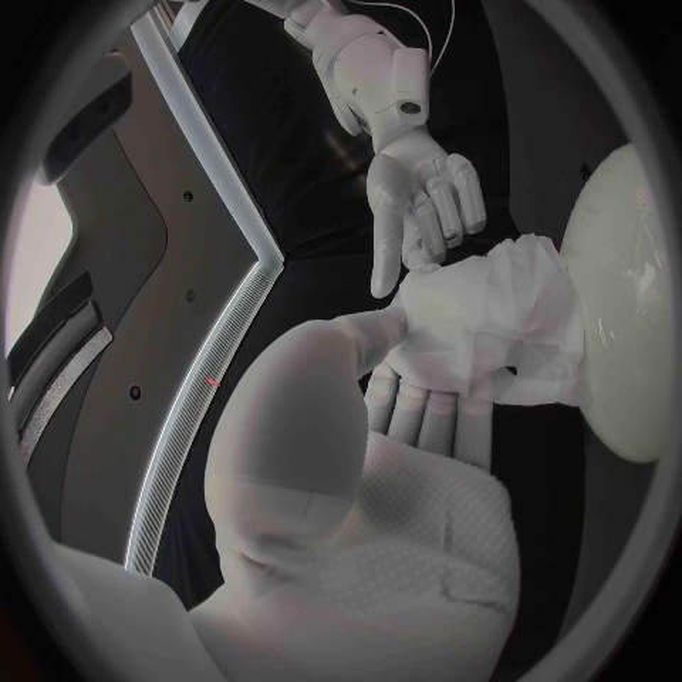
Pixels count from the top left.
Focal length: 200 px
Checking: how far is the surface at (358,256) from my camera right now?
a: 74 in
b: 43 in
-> b
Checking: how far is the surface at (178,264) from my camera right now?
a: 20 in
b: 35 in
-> b
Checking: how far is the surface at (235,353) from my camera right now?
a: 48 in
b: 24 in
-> a
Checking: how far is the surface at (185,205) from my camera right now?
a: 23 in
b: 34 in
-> b
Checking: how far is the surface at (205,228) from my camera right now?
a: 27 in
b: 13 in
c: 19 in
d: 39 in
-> d
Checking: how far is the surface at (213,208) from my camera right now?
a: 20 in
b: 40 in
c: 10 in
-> b
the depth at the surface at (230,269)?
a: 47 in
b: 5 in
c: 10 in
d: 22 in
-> a
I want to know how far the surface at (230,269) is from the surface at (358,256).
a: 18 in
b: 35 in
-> b
